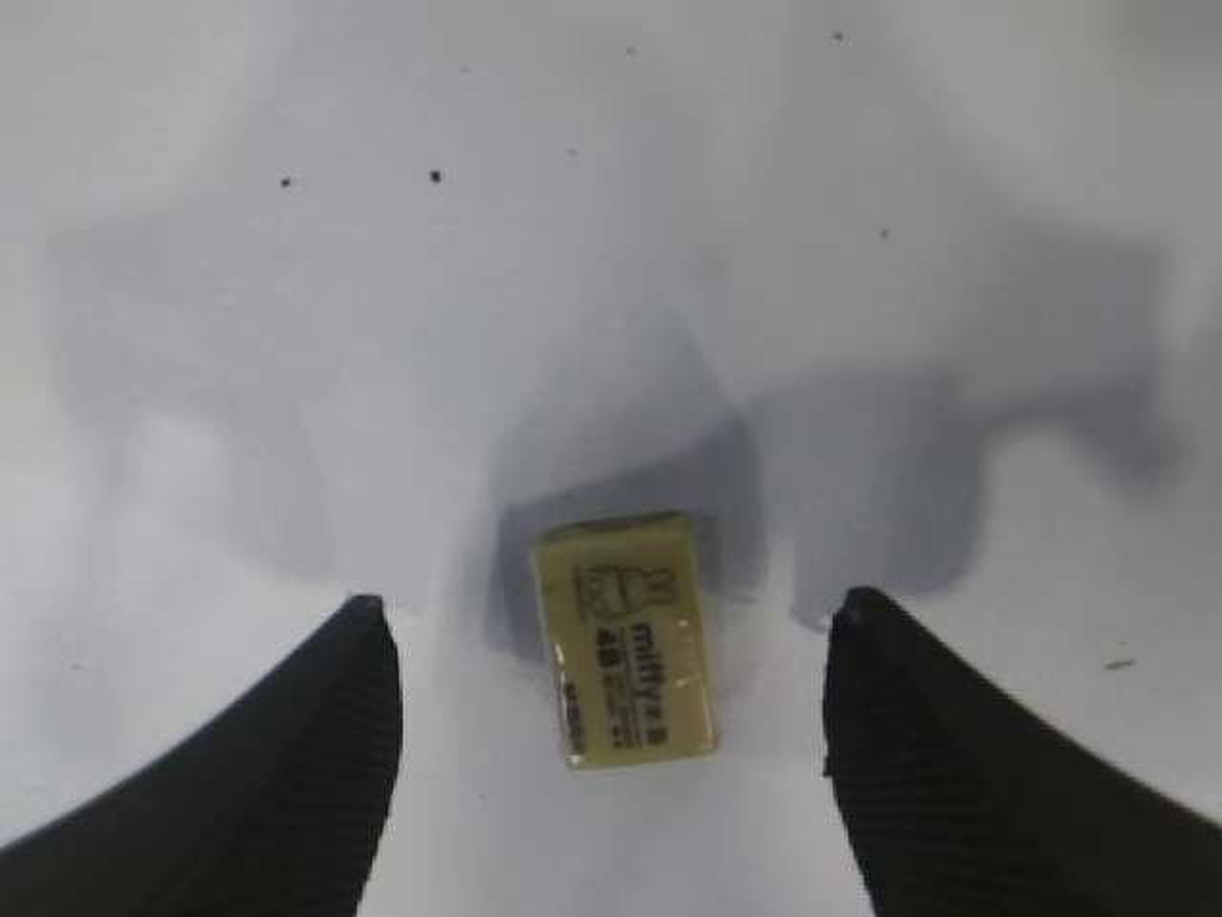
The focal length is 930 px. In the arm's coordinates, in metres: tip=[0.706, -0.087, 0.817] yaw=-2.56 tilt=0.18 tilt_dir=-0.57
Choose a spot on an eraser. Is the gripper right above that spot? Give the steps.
Eraser: at (629, 637)
Going straight down, the gripper lands at: (606, 613)
Offset right in the image: about 0.004 m
Offset up in the image: about -0.004 m
Image right, in the arm's axes = (cos(yaw), sin(yaw)) = (cos(-2.56), sin(-2.56)) = (-0.836, -0.549)
Image up, in the arm's axes = (-sin(yaw), cos(yaw)) = (0.549, -0.836)
Move = offset right * image right + offset up * image up = 0.004 * (-0.836, -0.549) + (-0.004) * (0.549, -0.836) = (-0.006, 0.001) m
Target = tip + move = (0.706, -0.087) + (-0.006, 0.001) = (0.700, -0.086) m
Distance to move = sqrt((-0.006)^2 + 0.001^2) = 0.006 m
Lined up (within 0.02 m)? 0.006 < 0.02, so yes
